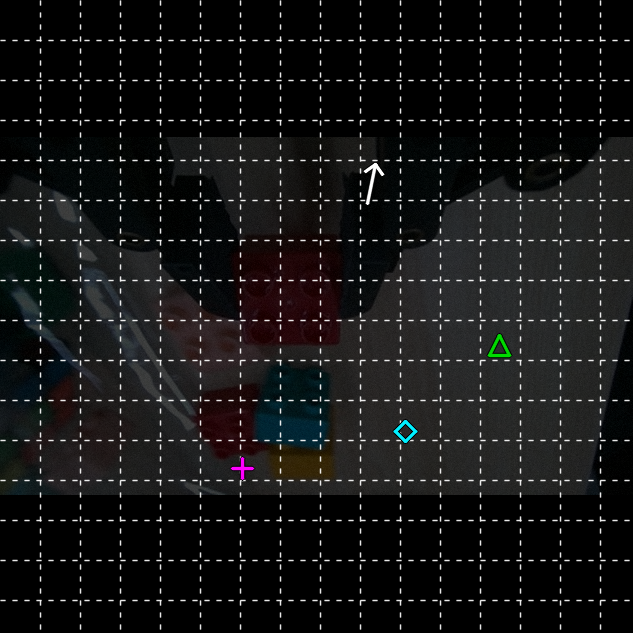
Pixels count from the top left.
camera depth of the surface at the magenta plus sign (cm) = 21
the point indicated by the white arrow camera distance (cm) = 11
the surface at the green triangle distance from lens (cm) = 15
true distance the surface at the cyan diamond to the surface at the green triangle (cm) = 7
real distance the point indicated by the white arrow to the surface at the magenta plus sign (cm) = 19
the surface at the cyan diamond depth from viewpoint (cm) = 18
